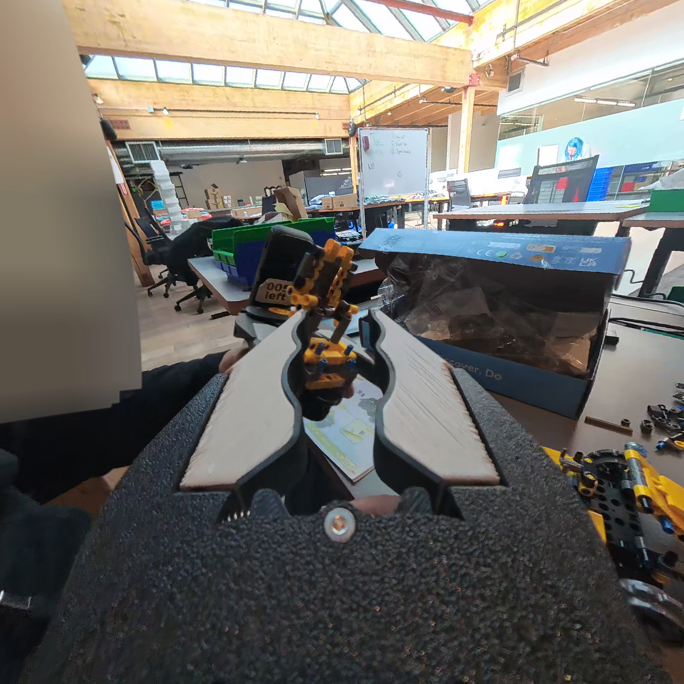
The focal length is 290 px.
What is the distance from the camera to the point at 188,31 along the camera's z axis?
12.331 ft

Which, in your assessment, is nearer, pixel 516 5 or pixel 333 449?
pixel 333 449

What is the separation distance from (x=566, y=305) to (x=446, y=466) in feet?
1.382

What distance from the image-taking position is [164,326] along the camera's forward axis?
2.836m

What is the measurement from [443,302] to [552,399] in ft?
0.647

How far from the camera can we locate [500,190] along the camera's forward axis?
426.6 cm

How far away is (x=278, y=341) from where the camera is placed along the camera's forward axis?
0.110 meters

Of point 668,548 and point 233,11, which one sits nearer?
point 668,548

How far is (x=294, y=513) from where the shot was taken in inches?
14.10

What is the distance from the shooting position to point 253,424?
7.6 cm

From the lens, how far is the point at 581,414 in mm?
324

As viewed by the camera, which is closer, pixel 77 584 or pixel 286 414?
pixel 77 584

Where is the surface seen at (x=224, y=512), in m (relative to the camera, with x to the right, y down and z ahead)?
(-0.024, 0.034, 0.058)

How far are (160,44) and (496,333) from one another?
5.614 m

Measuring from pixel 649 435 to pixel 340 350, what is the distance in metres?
0.347

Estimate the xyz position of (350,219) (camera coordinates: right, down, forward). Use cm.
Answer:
(10.1, -142.0, 332.1)

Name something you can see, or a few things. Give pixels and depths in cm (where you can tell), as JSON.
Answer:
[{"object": "part-built model", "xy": [629, 499]}, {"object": "instruction booklet", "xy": [344, 433], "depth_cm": 34.4}]

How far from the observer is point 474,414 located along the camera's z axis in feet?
0.260
